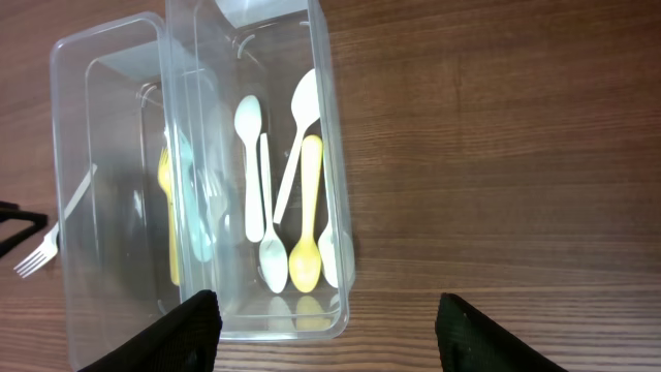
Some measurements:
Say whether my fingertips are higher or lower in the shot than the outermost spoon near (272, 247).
lower
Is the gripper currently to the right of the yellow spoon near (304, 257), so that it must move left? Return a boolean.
true
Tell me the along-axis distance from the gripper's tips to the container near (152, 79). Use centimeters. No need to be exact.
34 cm
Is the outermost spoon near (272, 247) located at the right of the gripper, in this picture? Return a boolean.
false
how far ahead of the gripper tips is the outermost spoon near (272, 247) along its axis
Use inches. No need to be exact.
9 in
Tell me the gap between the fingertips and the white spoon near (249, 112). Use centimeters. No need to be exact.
31 cm
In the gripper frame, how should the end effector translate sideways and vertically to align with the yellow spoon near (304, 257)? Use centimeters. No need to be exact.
2 cm left; 14 cm down
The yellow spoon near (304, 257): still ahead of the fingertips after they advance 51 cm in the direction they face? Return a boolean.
false
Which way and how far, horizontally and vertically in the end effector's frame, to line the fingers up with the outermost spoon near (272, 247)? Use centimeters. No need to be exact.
6 cm left; 13 cm down
